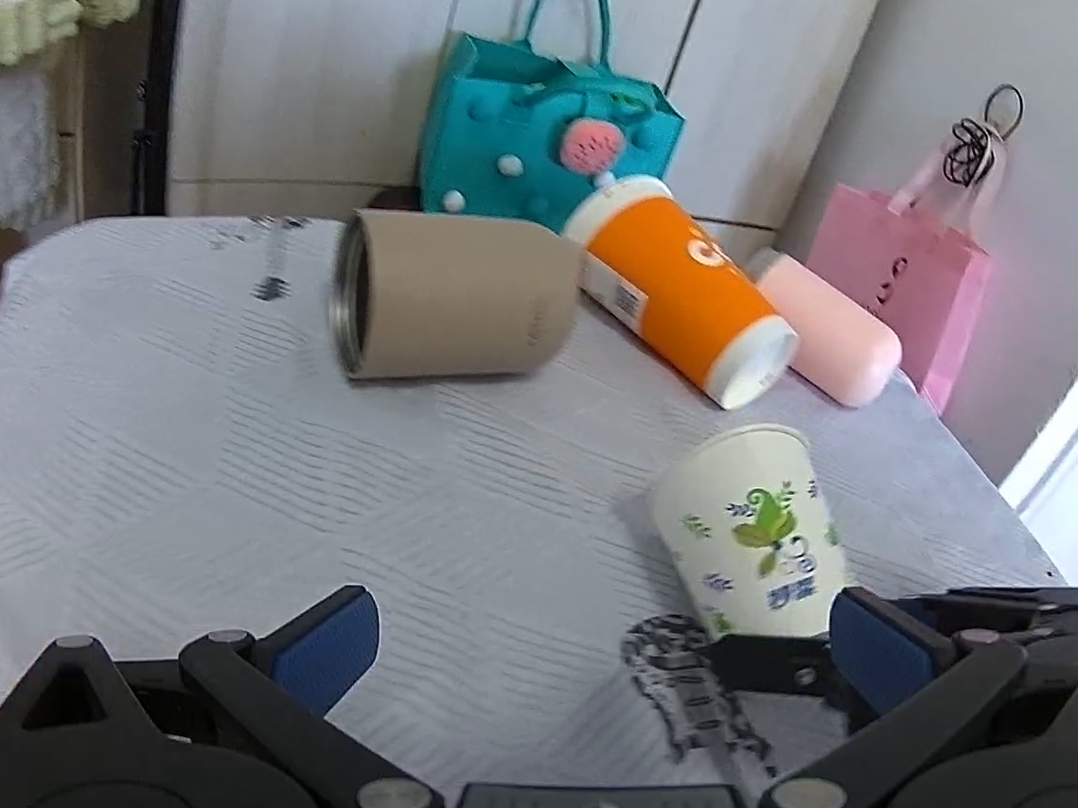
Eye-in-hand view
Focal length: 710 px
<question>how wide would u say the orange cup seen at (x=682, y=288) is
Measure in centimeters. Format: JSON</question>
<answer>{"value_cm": 6.9}</answer>
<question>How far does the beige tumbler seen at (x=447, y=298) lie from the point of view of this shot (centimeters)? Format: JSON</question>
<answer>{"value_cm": 28.7}</answer>
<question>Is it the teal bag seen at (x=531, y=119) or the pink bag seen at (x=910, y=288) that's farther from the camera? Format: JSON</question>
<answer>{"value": "pink bag"}</answer>
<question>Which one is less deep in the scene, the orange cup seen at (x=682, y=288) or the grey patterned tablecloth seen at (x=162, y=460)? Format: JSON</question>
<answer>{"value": "grey patterned tablecloth"}</answer>
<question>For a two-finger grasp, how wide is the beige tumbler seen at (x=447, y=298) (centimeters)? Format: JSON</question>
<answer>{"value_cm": 7.3}</answer>
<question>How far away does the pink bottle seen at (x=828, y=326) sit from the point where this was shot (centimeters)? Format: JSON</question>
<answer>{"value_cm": 42.8}</answer>
